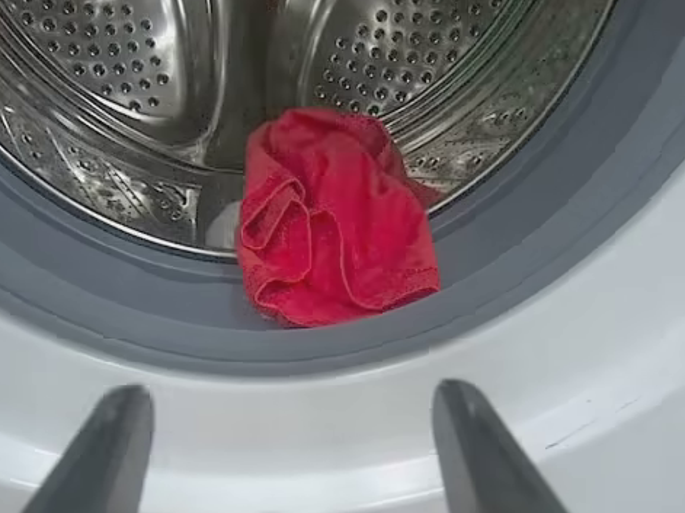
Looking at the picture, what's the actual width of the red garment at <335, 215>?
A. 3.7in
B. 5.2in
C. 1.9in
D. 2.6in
A
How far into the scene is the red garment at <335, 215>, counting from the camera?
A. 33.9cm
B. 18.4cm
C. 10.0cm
A
